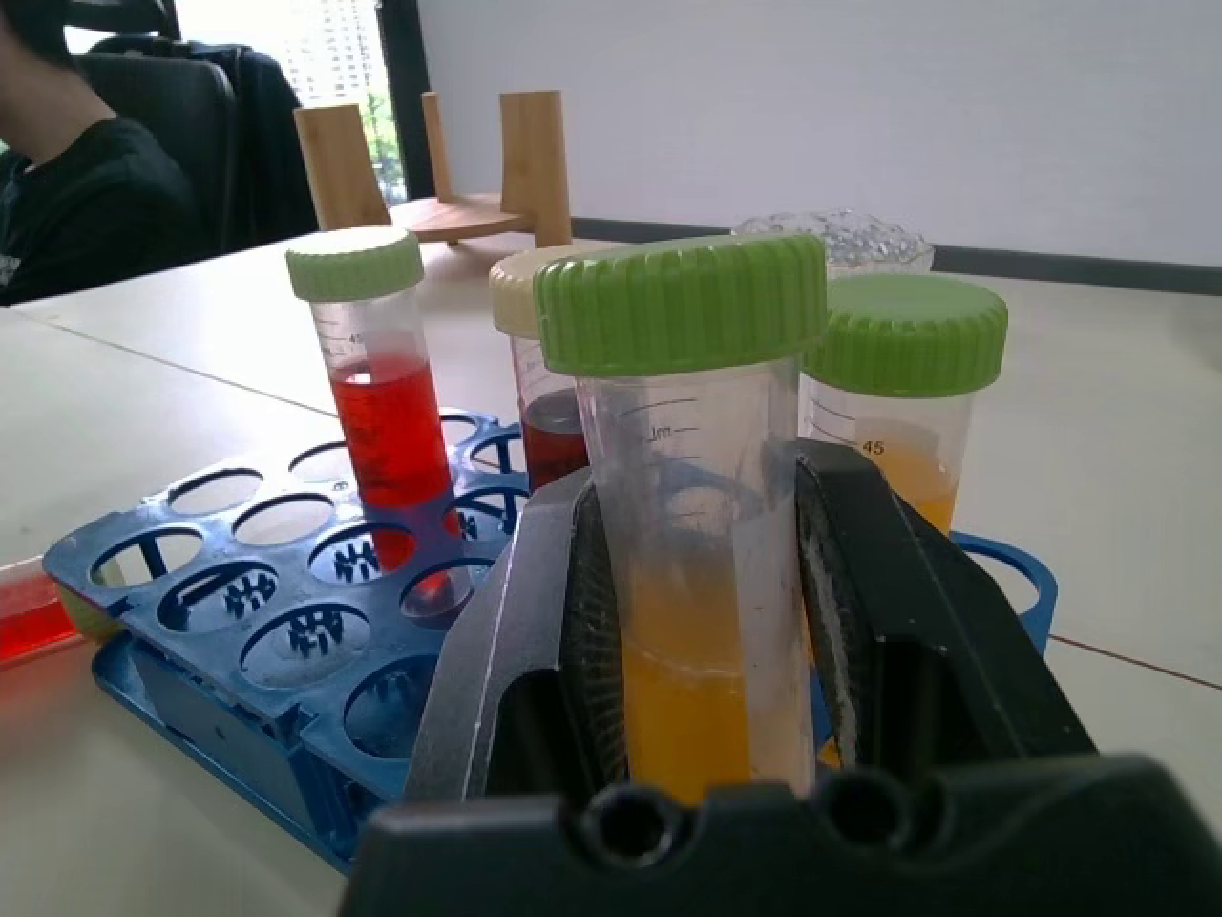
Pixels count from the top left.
2cm: is the green cap seen at (346, 266) wider than that?
Yep.
